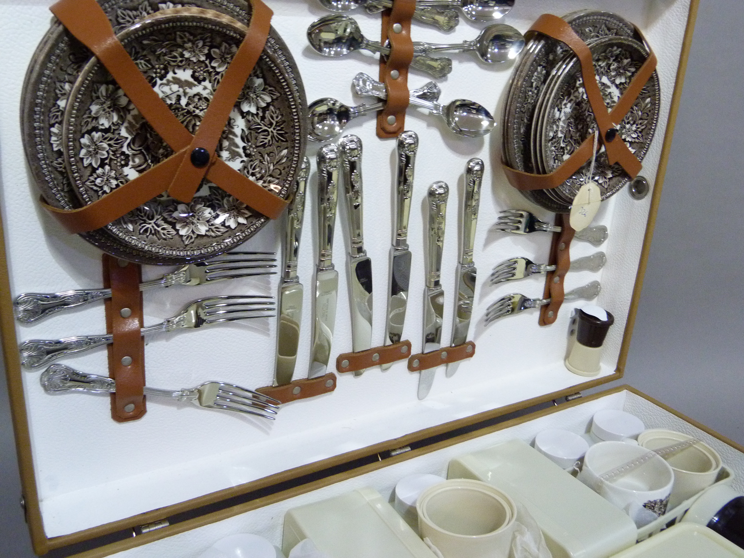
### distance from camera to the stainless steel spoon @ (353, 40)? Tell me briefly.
Measured from the camera, the stainless steel spoon @ (353, 40) is 665 mm away.

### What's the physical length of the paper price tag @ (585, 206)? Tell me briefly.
The physical length of the paper price tag @ (585, 206) comes to roughly 46 mm.

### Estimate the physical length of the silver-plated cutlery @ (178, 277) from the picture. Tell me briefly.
Judging from the image, the silver-plated cutlery @ (178, 277) is about 201 mm long.

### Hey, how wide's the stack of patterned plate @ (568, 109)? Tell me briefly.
The physical width of the stack of patterned plate @ (568, 109) comes out to 177 mm.

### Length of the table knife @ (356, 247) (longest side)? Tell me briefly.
The overall length of the table knife @ (356, 247) works out to 198 mm.

